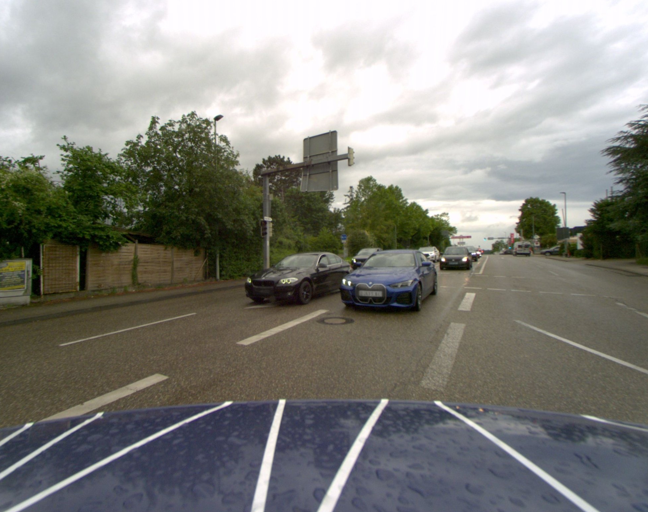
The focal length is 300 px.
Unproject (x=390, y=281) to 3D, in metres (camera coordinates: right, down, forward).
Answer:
(1.51, 0.60, 7.53)

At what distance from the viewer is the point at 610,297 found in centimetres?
1042

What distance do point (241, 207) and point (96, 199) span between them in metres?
6.85

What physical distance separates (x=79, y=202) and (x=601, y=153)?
33.0 m

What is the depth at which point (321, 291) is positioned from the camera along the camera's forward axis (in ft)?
30.7

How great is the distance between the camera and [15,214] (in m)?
6.89

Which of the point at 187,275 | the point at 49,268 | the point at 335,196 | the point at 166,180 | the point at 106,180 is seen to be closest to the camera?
the point at 49,268

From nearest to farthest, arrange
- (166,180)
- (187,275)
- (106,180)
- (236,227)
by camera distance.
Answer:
(106,180)
(166,180)
(187,275)
(236,227)

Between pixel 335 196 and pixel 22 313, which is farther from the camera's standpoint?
pixel 335 196

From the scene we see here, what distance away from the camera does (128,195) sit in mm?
11315

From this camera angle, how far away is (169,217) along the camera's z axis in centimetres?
1302

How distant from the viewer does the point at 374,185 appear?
1645 inches

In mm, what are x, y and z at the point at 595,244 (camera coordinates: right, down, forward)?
(25819, -1196, 33457)

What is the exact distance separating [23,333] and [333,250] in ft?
145

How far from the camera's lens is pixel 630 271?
18.5 m

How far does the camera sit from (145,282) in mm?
11922

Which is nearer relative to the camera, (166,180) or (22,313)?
(22,313)

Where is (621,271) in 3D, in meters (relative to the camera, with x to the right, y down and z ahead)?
(15.83, 0.80, 18.94)

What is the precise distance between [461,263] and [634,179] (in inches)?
668

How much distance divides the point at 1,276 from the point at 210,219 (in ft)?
30.9

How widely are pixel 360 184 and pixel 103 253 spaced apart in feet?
116

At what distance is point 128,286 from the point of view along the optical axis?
37.1 ft

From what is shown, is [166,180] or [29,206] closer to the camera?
[29,206]
